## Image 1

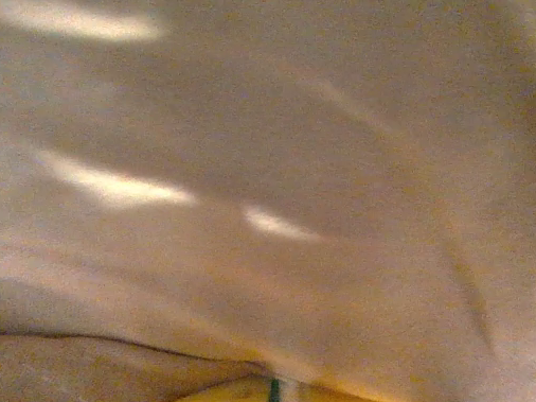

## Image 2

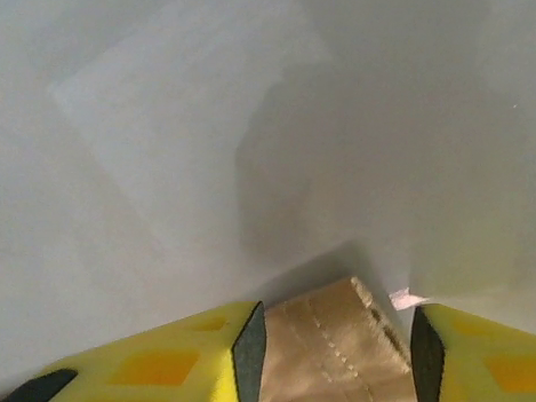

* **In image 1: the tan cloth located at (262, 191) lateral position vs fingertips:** Left: 0.5 cm
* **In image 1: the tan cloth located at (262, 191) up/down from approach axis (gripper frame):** Up: 5.1 cm
